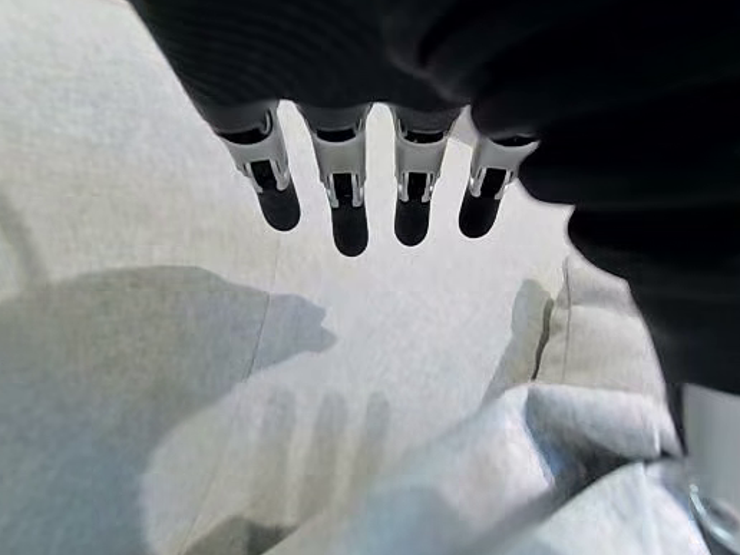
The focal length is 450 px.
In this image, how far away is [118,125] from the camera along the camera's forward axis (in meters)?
0.194

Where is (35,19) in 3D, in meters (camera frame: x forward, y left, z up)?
(0.186, 0.135, 0.104)

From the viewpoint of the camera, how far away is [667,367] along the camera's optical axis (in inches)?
3.05

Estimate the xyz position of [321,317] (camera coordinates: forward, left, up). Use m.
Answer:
(0.230, 0.025, -0.021)

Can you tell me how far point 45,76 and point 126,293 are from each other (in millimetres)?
92

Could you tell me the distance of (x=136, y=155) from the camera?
19.5 cm

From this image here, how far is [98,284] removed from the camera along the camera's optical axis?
6.81 inches

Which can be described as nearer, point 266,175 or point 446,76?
point 446,76

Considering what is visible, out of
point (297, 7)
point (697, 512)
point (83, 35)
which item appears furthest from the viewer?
point (83, 35)

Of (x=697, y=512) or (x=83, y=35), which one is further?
(x=83, y=35)

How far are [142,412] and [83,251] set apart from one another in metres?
0.065

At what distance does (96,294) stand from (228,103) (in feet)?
0.401

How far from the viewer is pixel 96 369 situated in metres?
0.164

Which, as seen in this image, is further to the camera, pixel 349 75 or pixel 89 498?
pixel 89 498

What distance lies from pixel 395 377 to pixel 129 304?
0.137 meters

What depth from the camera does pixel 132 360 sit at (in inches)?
6.77

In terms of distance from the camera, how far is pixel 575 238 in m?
0.074

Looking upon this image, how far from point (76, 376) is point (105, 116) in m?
0.107

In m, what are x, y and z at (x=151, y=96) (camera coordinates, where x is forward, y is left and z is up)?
(0.206, 0.097, 0.080)

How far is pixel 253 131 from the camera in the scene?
0.373 ft

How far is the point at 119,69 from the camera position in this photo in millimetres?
201

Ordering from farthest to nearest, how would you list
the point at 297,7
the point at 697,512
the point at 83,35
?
the point at 83,35
the point at 697,512
the point at 297,7

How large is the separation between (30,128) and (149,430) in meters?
0.123
